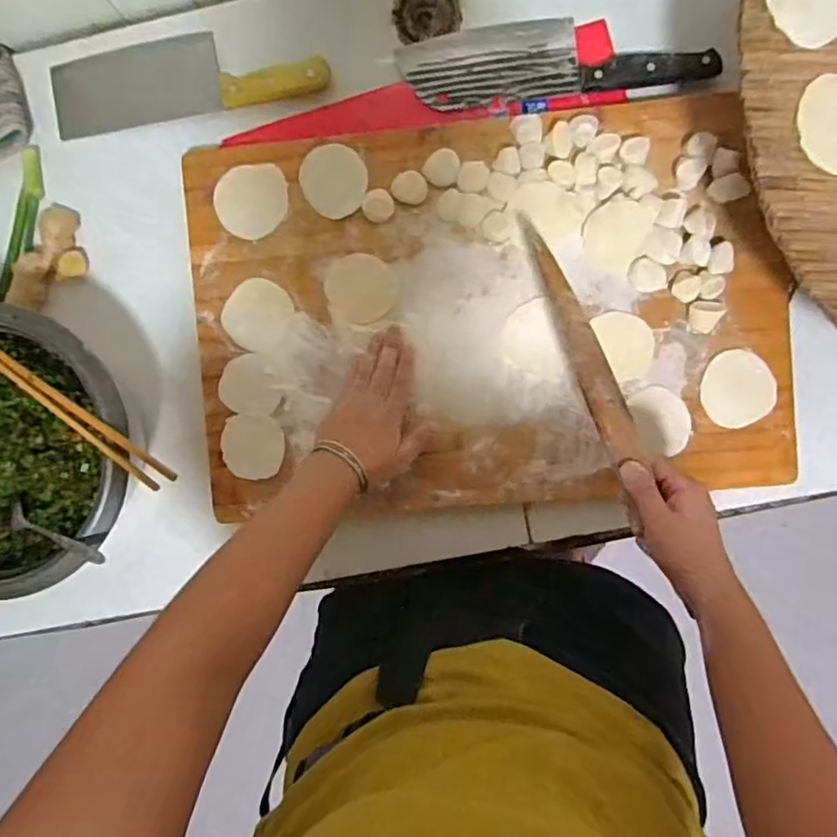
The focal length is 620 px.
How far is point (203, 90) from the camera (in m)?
0.62
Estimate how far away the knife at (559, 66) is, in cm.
60.0
